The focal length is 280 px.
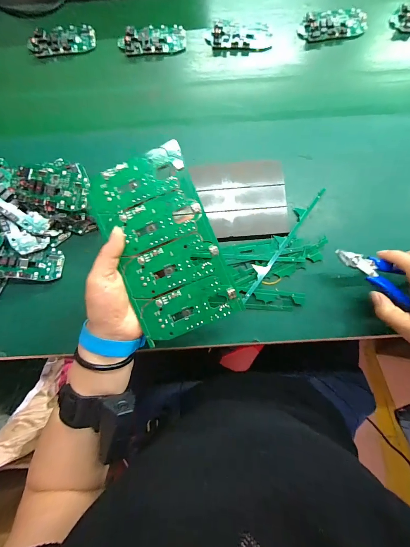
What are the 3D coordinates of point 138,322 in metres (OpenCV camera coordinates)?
(-0.071, 0.052, 0.299)

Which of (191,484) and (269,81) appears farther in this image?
(269,81)

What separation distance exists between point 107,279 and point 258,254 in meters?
0.188

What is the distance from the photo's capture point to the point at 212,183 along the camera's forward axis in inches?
14.61

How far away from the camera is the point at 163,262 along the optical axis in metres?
0.296

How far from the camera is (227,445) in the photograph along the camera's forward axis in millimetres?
341

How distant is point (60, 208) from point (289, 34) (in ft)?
1.366

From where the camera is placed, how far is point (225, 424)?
36.3 centimetres

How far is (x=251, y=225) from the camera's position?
1.198 feet

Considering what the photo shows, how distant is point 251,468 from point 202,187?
0.344 m

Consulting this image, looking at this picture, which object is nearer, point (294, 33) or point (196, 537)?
point (196, 537)

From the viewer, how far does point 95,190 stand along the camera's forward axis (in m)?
0.296

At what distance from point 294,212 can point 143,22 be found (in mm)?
367

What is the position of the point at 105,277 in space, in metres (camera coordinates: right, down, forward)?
(-0.096, 0.003, 0.269)

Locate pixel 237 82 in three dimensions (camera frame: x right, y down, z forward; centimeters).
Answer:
(4.8, -27.9, 41.0)

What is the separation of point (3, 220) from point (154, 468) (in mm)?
341

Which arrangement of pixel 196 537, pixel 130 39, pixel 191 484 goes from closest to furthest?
1. pixel 196 537
2. pixel 191 484
3. pixel 130 39

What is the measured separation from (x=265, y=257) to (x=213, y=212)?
89 mm

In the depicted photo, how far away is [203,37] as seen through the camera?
41.7 centimetres

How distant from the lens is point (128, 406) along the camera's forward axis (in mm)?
274

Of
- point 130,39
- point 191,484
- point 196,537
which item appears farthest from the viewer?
point 130,39

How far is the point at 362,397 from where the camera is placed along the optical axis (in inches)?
19.81

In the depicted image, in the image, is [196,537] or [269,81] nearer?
[196,537]
